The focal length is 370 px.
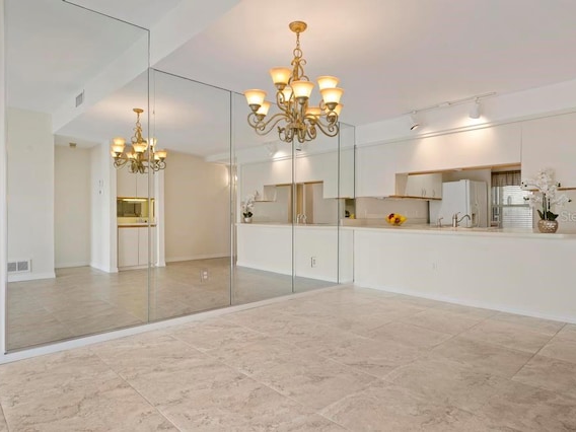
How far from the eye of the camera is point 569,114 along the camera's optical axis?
165 inches

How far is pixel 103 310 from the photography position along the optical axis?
3.59m

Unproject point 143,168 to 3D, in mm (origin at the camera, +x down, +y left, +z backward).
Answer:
(-485, 1485, -3845)

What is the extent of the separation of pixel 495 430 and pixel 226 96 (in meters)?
4.07

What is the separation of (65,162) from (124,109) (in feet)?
2.61

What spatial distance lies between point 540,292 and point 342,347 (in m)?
2.61

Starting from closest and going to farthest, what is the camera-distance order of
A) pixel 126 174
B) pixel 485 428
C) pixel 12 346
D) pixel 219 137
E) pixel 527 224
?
pixel 485 428 < pixel 12 346 < pixel 126 174 < pixel 219 137 < pixel 527 224

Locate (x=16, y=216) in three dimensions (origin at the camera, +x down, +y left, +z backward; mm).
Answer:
(4, 2211, -3072)

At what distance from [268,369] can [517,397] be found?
1.69 metres

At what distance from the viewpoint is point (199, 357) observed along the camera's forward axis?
9.96 feet

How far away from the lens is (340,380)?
261cm

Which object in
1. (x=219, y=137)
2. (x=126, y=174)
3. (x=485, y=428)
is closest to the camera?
(x=485, y=428)

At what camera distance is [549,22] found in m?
2.86

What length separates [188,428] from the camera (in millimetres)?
2032

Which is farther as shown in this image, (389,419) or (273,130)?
(273,130)

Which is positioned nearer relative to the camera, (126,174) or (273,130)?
(126,174)

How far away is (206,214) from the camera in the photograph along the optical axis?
4.35 meters

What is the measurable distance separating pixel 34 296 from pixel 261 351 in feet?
6.42

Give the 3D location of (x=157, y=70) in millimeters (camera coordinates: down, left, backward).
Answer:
(-1503, 1344, -3857)

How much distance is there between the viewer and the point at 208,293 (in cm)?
437

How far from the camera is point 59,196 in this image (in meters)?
3.31

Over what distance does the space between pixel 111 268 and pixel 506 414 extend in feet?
11.2

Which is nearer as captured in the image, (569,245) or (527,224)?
(569,245)
